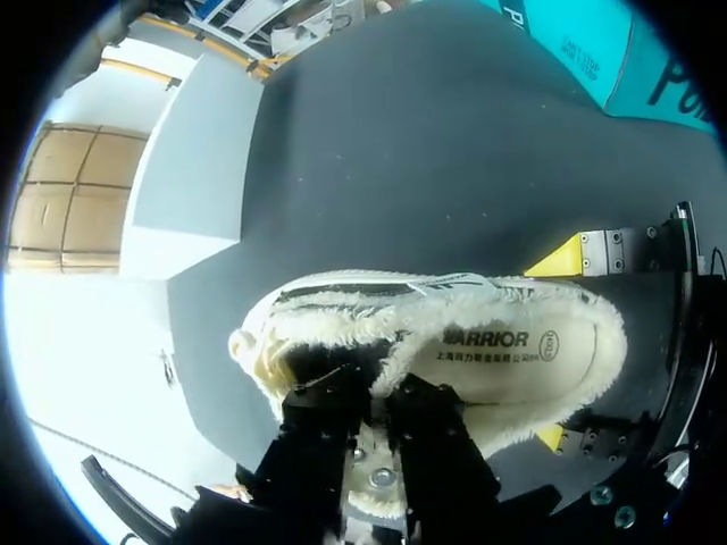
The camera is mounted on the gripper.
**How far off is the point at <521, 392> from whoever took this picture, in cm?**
The point at <521, 392> sits about 11 cm away.

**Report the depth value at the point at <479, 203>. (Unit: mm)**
Its depth is about 142 mm.

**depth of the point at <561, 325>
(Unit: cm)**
I'd estimate 10 cm.

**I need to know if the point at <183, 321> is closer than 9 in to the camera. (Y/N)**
N

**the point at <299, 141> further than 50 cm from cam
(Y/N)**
N

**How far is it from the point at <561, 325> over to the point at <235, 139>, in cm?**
~39 cm

